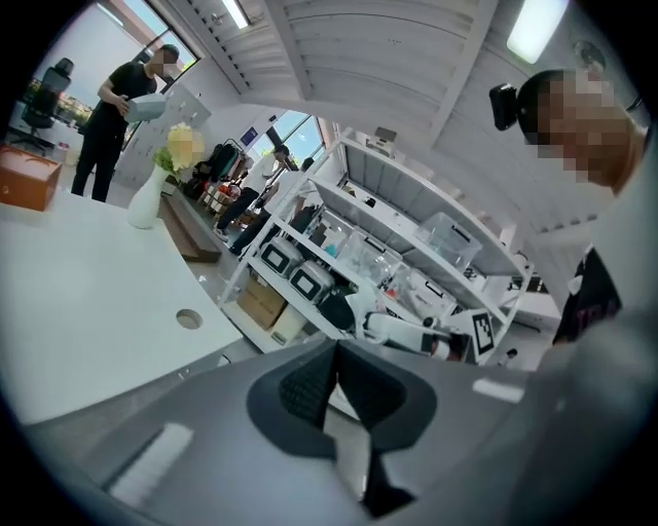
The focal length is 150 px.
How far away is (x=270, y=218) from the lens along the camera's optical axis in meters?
1.08

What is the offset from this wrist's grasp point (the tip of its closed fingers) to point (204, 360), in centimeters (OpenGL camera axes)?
(-24.5, -12.5, -9.7)

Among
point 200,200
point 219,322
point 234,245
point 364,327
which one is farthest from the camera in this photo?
point 200,200

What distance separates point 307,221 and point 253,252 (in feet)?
1.60

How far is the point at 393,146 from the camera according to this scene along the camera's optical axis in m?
1.23

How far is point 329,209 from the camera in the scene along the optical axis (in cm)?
161.9

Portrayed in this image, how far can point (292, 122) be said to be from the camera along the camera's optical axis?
370.2cm

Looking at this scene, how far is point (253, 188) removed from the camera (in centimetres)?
189.7

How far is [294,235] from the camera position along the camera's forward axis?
3.408ft

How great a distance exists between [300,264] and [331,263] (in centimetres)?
34.2

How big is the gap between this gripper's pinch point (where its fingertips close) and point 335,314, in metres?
0.98

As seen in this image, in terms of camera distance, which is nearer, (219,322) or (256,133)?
(219,322)

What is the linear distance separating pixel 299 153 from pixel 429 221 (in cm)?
562.9

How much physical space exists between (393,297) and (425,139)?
1860 millimetres

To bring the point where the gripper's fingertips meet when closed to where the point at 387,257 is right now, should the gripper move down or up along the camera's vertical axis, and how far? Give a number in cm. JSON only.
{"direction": "up", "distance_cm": 9.0}

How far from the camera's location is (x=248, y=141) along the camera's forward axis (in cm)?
294.3

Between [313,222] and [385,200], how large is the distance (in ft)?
2.68

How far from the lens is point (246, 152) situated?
3.11 meters

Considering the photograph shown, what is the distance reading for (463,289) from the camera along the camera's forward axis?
92.8 cm

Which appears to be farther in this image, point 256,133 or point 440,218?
point 256,133

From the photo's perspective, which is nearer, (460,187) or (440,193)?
(440,193)

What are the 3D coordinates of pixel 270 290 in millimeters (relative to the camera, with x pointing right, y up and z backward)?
(-496, -217, -1160)

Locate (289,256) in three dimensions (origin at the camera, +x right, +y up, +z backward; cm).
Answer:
(-34.0, 4.9, -115.6)

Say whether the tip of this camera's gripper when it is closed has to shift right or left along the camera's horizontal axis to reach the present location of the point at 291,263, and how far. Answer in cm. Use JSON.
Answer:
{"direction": "left", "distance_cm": 33.4}

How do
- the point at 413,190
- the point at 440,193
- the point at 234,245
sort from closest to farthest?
the point at 440,193
the point at 413,190
the point at 234,245

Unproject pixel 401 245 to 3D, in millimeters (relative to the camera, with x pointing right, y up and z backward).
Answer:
(521, 137, -1146)

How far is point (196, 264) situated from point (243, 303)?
92.5cm
